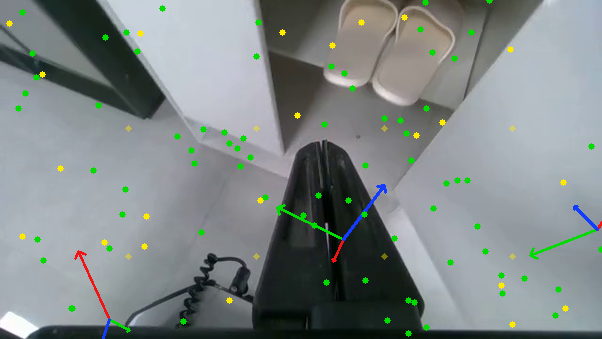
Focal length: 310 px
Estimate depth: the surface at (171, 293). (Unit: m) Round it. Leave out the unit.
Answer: 0.75
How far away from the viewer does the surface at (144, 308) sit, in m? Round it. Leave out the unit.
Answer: 0.74
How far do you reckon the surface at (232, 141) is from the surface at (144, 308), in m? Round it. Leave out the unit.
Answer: 0.47
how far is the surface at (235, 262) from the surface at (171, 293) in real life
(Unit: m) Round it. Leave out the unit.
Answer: 0.17
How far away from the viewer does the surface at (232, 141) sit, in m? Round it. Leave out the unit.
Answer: 0.85
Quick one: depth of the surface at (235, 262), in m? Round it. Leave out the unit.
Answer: 0.77
